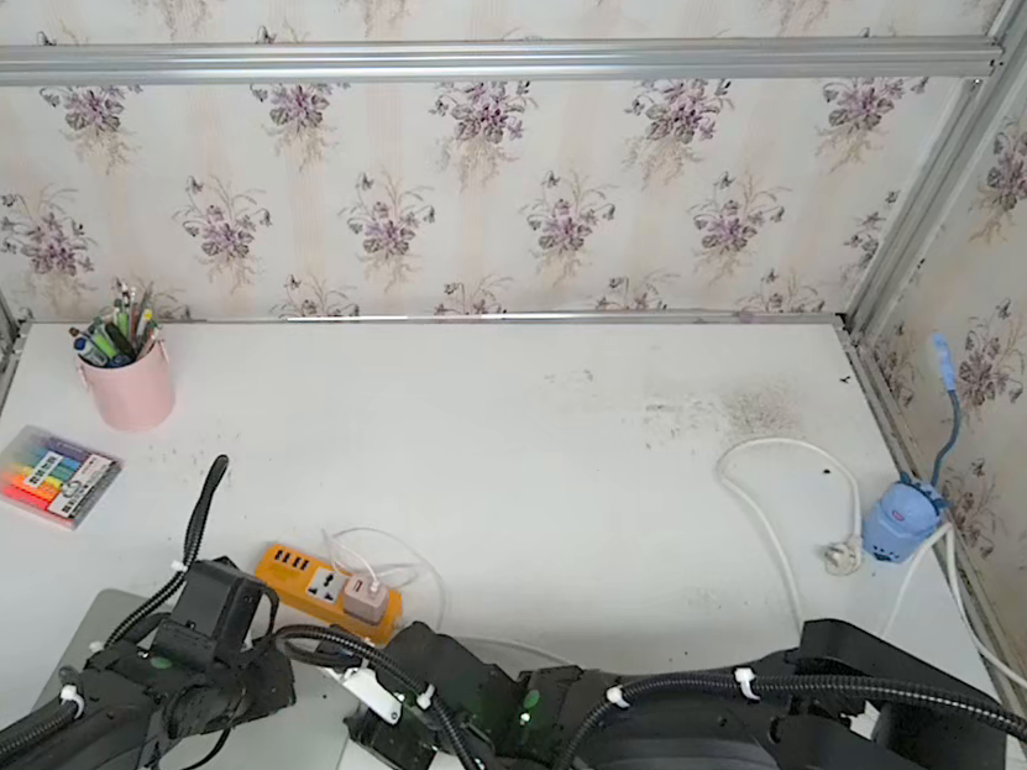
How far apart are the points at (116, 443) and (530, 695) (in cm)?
63.7
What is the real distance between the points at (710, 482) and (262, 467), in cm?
52.5
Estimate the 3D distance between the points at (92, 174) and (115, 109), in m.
0.093
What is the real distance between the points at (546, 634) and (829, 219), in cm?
65.8
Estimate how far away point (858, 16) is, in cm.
96.4
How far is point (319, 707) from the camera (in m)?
0.880
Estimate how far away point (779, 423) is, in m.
1.116
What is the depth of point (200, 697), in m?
0.650
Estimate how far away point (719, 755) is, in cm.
52.3
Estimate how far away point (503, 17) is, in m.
0.964
